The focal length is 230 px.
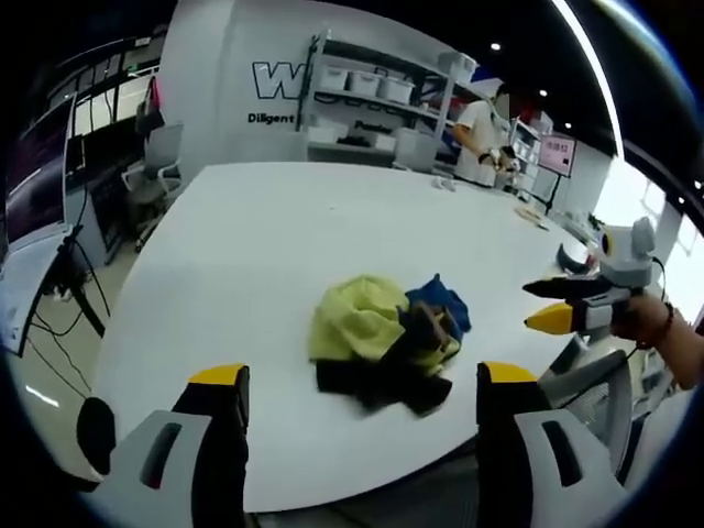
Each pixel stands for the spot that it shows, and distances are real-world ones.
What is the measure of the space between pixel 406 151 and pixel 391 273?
2184 mm

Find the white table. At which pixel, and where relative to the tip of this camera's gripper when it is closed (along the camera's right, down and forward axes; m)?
(274, 242), offset (-0.164, -0.093, 0.322)

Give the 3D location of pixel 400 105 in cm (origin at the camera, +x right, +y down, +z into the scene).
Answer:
(44.3, -161.5, 194.4)

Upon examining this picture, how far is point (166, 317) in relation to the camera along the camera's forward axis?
0.247m

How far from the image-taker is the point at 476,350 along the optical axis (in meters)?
0.310

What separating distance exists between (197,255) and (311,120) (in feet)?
7.161

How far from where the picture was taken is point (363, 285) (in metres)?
0.349

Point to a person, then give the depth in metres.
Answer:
[479, 138], 1.315 metres

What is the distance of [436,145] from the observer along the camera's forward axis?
2.296m

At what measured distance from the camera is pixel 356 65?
2076 mm

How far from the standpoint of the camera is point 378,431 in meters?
0.200

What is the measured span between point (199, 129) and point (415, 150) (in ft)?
7.585

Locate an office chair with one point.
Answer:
(160, 165)

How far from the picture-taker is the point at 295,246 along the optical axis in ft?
1.463

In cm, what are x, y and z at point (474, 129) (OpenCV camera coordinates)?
(83.5, -95.8, 130.4)

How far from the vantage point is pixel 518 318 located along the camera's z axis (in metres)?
0.384

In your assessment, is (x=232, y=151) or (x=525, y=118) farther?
(x=525, y=118)

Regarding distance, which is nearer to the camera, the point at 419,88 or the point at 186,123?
the point at 186,123

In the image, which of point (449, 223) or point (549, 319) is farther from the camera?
point (449, 223)

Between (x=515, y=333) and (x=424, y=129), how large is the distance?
328.3 cm
